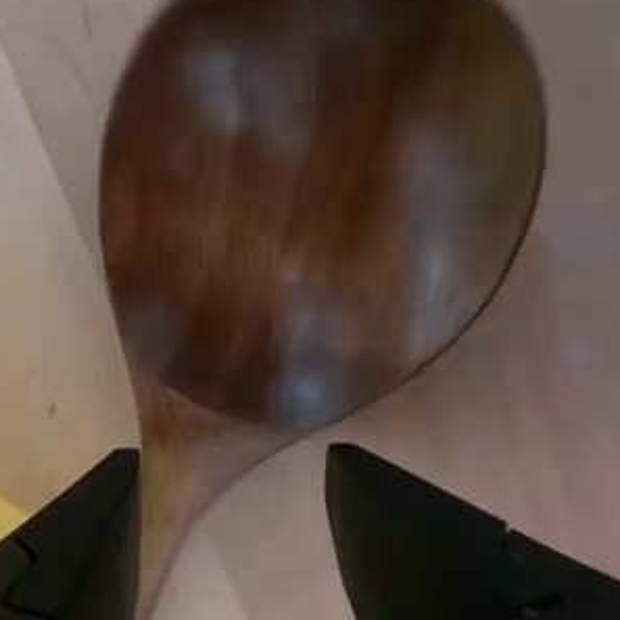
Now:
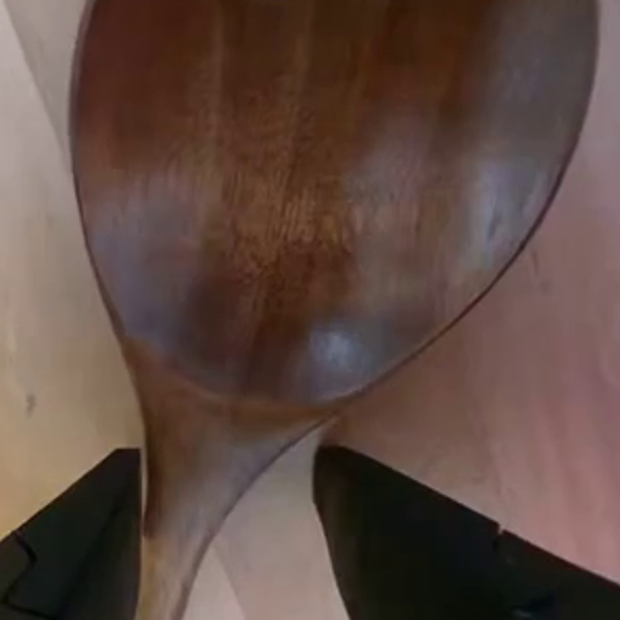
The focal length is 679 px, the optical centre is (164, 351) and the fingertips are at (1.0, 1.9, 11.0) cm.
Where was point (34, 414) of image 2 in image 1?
[54, 418]
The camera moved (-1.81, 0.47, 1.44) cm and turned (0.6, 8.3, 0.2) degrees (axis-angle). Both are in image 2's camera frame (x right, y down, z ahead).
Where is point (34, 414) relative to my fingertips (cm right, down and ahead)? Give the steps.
Match in image 1: (54, 418)
Lens distortion: small
With the camera's turn undone = (54, 418) rotated by (-0.6, -8.3, -0.2) degrees = (-50, 428)
Disparity in x = -50 - 34 = -84 px
Pixels from centre = -50 - 164 = -214 px
Depth = (focal length * move right - pixels from centre * move ahead) / disparity = (679 * (-1.81) - (-214) * 1.44) / (-84) = (-1228.99 - (-308.16)) / (-84) = -920.83 / (-84) = 11.0 cm
Right of the camera = (x - centre x) * depth / focal length = (34 - 164) * 11.0 / 679 = -2.1 cm
Down from the camera = (y - centre y) * depth / focal length = (414 - 351) * 11.0 / 679 = 1.0 cm
From the fingertips = (right, down, depth) - fingertips = (-2.1, 1.0, 11.0) - (1.0, 1.9, 11.0) = (-3.1, -0.9, 0.0) cm
Between the fingers? maybe
